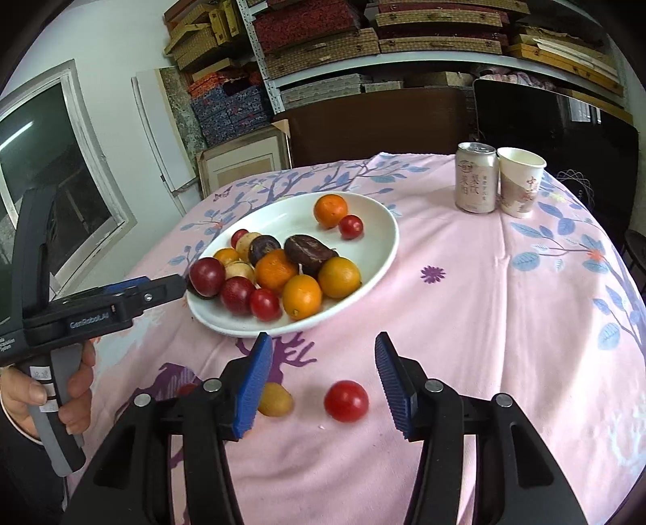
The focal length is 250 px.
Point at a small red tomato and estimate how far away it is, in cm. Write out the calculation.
Position in the image: (351, 226)
Edge pixels: (347, 215), (355, 238)
Size in the image = √((355 − 347)² + (238 − 215)²) = 24 px
Real size ≈ 2.9 cm
Distance = focal length × real size ÷ size in the image = 250 × 2.9 ÷ 24 = 30.2 cm
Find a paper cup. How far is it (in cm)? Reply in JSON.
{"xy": [521, 168], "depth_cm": 21.0}
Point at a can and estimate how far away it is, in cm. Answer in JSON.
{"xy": [476, 161], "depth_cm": 24.5}
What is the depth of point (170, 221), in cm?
125.0
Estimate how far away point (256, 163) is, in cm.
115.6
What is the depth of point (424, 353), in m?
0.178
